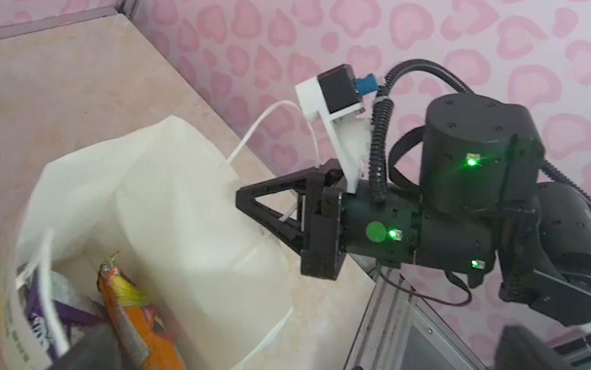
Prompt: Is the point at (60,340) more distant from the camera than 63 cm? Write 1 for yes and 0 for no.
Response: 0

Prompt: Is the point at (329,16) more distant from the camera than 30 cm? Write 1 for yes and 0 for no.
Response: 1

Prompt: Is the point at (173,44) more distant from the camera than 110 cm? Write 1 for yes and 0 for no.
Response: 0

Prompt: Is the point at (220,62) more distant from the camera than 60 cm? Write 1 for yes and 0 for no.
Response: 1

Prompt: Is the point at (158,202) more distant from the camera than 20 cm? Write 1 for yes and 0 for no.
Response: 1

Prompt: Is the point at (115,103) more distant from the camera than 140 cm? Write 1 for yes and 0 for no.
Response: 0

